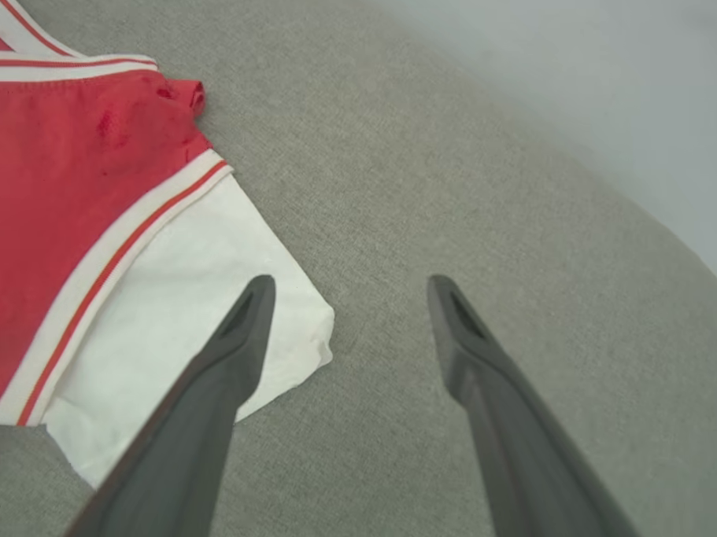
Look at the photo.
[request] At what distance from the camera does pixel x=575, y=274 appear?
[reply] 28.7 centimetres
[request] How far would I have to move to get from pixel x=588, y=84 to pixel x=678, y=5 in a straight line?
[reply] 10.7 centimetres
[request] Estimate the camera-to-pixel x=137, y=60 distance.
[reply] 20.4 centimetres
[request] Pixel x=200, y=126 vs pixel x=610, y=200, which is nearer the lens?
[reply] pixel x=200, y=126
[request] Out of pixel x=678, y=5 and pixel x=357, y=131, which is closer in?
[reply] pixel x=357, y=131
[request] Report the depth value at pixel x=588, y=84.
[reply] 44.2 centimetres
